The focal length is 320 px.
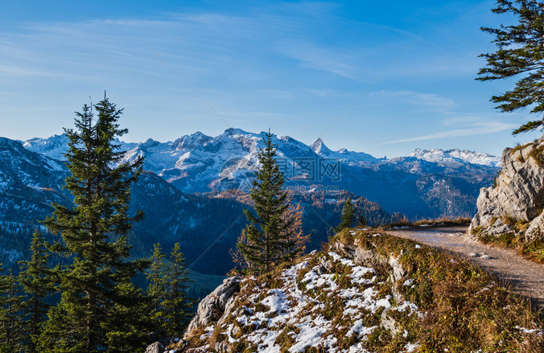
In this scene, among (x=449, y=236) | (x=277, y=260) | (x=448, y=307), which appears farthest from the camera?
(x=277, y=260)

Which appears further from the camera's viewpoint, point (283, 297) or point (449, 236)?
point (449, 236)

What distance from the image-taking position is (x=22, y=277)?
111ft

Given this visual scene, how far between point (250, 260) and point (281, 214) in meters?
5.60

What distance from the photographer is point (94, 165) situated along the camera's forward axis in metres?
21.1

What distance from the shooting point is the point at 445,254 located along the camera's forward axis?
12310 mm

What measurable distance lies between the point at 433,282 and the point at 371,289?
10.4 ft

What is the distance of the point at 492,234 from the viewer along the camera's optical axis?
1727 cm

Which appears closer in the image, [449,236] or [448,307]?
[448,307]

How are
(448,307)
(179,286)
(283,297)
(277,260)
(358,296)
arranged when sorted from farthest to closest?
1. (179,286)
2. (277,260)
3. (283,297)
4. (358,296)
5. (448,307)

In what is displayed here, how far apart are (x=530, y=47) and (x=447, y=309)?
22.3m

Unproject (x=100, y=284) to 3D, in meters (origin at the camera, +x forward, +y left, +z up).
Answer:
(23.43, 12.34, -7.78)

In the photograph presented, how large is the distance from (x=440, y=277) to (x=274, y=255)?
24.2 m

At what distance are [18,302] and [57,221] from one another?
920 inches

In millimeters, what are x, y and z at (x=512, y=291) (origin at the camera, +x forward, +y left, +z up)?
(9468, -7216, -3466)

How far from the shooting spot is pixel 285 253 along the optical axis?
3492 centimetres

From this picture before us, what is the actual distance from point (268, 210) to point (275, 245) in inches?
160

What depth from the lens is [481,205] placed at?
19501 millimetres

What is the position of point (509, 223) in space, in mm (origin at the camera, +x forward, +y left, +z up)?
(16756, -12635, -2496)

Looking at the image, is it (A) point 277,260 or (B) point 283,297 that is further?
(A) point 277,260

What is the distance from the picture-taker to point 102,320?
21.0 metres

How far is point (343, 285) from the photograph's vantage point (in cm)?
1484

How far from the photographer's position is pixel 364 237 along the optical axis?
16.7 metres
